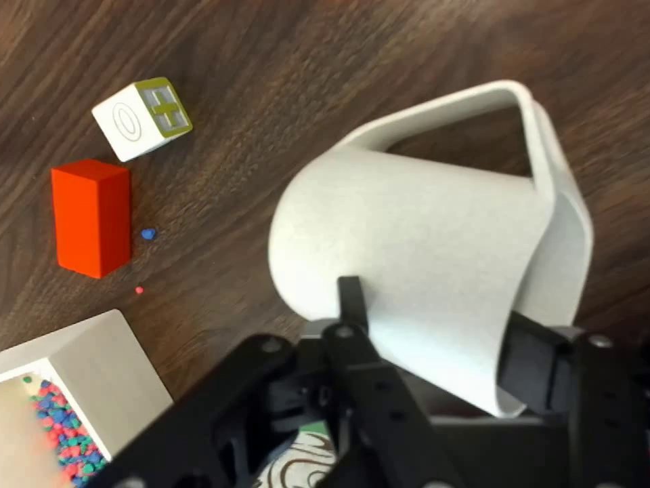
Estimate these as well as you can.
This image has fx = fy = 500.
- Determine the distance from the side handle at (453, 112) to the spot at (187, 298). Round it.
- Estimated: 20 cm.
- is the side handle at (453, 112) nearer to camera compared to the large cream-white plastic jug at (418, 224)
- Nope.
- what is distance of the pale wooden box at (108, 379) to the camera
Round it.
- I'd estimate 32 cm.
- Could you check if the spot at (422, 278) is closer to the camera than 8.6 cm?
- Nope.
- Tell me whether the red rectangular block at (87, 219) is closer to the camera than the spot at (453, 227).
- Nope.
